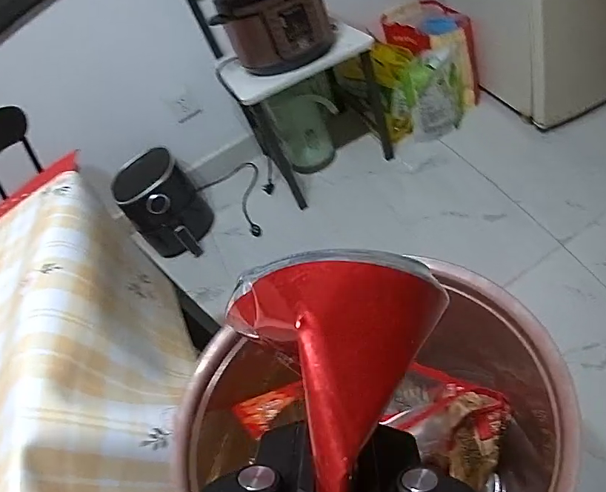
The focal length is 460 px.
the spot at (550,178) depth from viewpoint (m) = 1.16
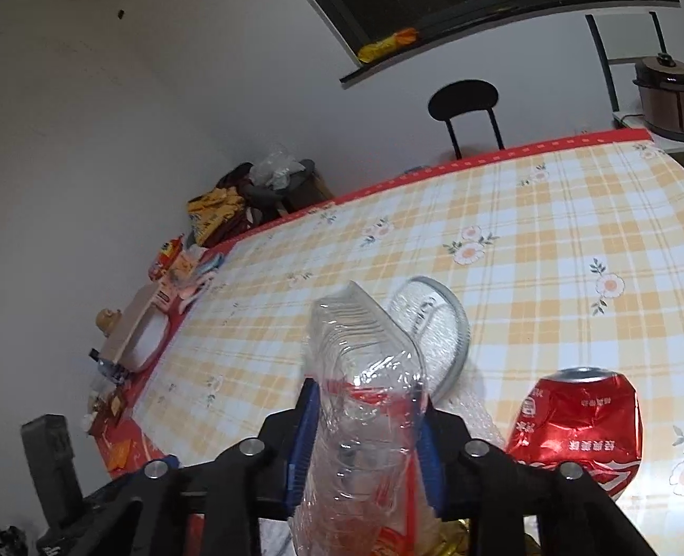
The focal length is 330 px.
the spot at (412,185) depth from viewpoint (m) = 0.58
